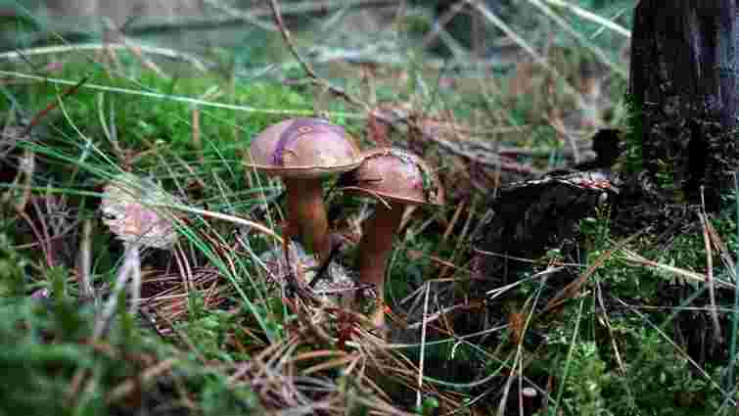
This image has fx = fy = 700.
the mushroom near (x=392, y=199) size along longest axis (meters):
0.08
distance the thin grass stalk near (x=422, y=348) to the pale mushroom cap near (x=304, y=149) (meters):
0.10
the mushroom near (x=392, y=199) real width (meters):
0.05
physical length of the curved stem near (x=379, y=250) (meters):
0.06
